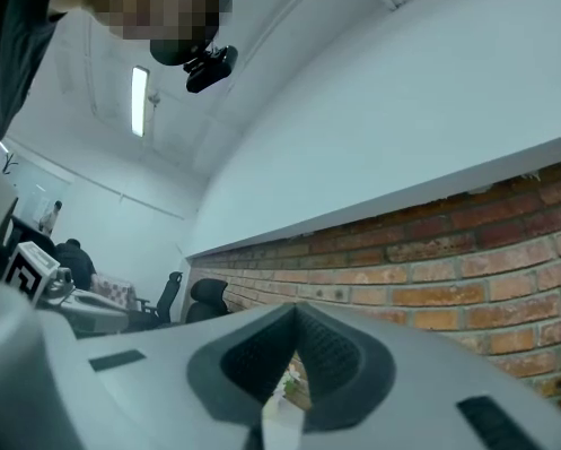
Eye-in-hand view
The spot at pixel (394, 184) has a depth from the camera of 33.9 centimeters.
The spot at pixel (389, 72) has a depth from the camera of 42.3 centimeters.
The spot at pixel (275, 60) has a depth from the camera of 131.7 centimeters.
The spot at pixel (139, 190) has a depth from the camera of 275.4 centimeters.
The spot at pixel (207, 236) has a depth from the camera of 176.6 centimeters.
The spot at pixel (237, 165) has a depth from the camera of 172.8 centimeters.
